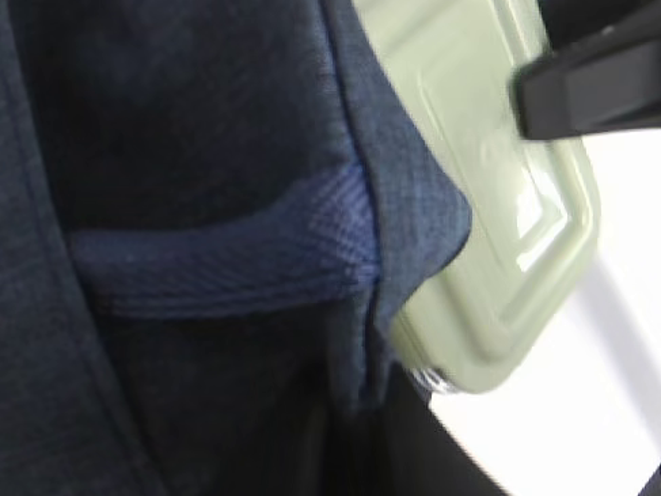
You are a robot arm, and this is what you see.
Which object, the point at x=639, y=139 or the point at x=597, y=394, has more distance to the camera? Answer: point at x=639, y=139
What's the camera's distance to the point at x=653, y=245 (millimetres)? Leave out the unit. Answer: 574
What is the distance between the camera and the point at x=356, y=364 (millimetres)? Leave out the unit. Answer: 95
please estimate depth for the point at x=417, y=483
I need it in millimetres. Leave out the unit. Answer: 78
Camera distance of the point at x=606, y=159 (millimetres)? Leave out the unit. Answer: 584
